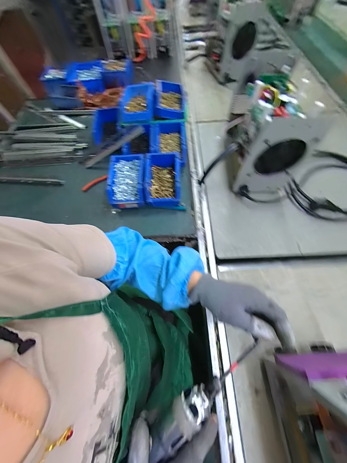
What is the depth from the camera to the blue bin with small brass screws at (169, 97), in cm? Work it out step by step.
Edge pixels: (169, 81), (169, 119)
True span parallel to the image plane ≈ 13.9 cm
Span in the image = 119 − 81 = 38 px
Focal length ≈ 160 px
Depth = focal length × true span ÷ span in the image = 160 × 13.9 ÷ 38 = 58.5 cm
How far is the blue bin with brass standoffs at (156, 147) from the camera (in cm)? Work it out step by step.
Edge pixels: (181, 121), (182, 167)
True span parallel to the image plane ≈ 16.3 cm
Span in the image = √((182 − 181)² + (167 − 121)²) = 46 px
Depth = focal length × true span ÷ span in the image = 160 × 16.3 ÷ 46 = 56.7 cm
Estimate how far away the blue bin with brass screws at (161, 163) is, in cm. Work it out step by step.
Edge pixels: (162, 153), (162, 208)
True span parallel to the image plane ≈ 16.9 cm
Span in the image = 208 − 153 = 55 px
Depth = focal length × true span ÷ span in the image = 160 × 16.9 ÷ 55 = 49.2 cm
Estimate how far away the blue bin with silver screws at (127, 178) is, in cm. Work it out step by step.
Edge pixels: (125, 155), (125, 208)
True span parallel to the image plane ≈ 16.8 cm
Span in the image = 208 − 155 = 53 px
Depth = focal length × true span ÷ span in the image = 160 × 16.8 ÷ 53 = 50.7 cm
